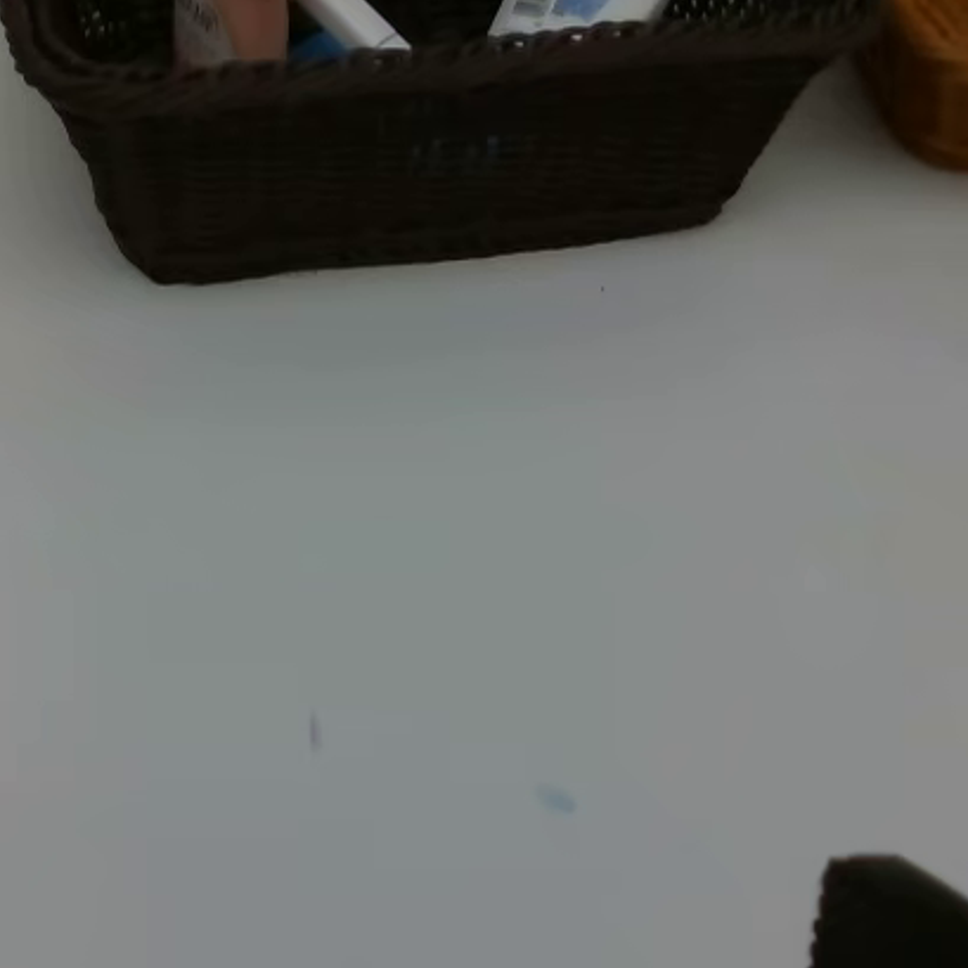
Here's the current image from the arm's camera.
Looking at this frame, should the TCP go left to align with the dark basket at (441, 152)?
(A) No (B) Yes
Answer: A
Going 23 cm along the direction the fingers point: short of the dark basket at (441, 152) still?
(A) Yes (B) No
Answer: A
